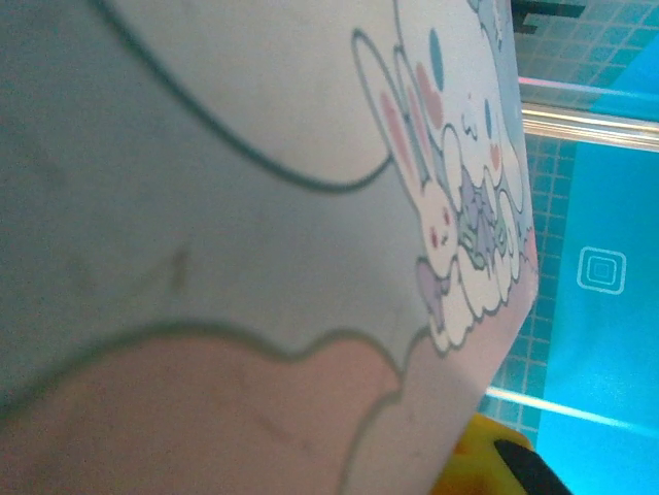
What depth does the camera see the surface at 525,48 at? ~0.61 m
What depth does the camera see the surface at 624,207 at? ~0.70 m
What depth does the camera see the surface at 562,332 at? ~0.67 m
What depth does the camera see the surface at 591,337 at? ~0.66 m
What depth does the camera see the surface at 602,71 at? ~0.61 m
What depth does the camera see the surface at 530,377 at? ~0.67 m
